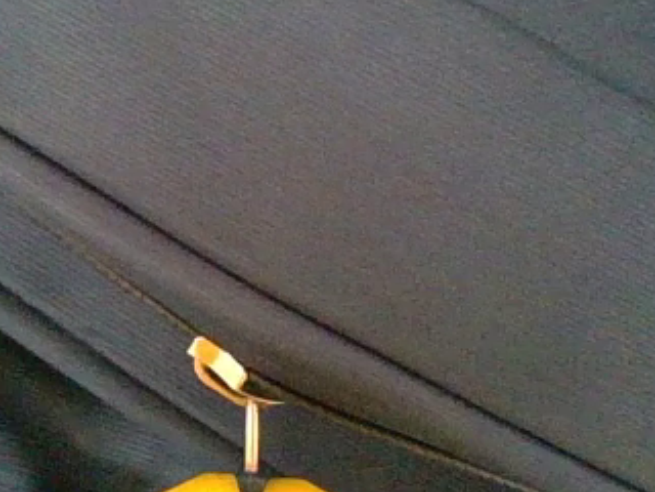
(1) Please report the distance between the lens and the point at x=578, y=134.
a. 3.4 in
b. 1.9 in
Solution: a
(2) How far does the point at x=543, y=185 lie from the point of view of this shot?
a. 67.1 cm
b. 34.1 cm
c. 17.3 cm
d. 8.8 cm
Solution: d
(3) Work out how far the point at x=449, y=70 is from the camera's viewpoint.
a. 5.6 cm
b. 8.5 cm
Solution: b
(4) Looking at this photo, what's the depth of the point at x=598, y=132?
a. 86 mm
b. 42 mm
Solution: a
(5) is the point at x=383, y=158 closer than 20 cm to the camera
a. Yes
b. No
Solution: a
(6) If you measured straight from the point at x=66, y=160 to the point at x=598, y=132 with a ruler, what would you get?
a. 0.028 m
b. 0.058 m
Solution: b
